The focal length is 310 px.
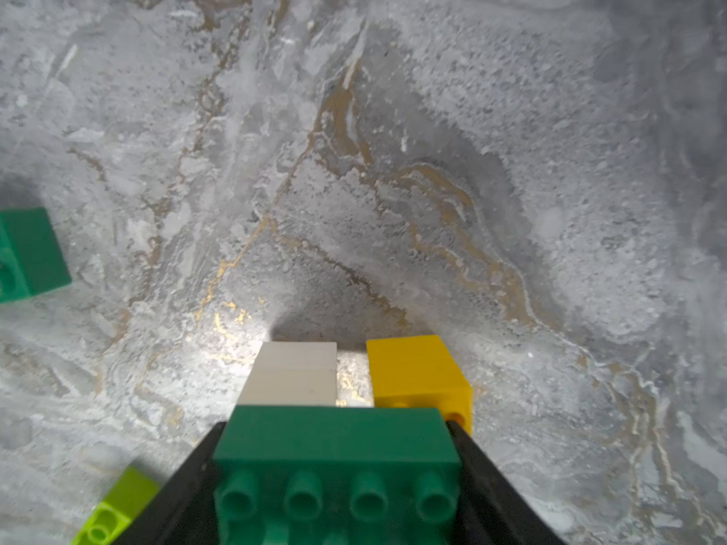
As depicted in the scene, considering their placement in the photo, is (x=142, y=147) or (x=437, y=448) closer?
(x=437, y=448)

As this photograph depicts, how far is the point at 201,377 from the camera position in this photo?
0.127 meters

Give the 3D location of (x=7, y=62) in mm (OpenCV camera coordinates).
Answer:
(-121, -67, 92)

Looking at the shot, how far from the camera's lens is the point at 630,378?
0.140 metres

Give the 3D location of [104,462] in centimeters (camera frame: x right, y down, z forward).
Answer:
(-12.1, 8.3, 13.4)

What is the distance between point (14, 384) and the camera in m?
0.121

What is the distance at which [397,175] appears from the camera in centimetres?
11.2

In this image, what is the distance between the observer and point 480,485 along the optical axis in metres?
0.072

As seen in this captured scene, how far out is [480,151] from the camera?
11.2 cm

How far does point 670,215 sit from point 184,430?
21.3 centimetres

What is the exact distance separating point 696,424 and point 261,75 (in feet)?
0.737

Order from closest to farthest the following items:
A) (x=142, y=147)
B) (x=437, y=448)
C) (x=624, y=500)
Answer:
(x=437, y=448), (x=142, y=147), (x=624, y=500)

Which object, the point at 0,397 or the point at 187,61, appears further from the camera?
the point at 0,397

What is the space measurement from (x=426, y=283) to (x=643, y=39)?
0.102m

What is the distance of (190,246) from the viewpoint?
0.113m

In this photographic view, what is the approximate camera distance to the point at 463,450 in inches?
3.23

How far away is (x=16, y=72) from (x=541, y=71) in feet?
0.587

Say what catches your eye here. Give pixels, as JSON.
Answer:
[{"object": "dark-green rectangular plastic brick", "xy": [336, 443]}]
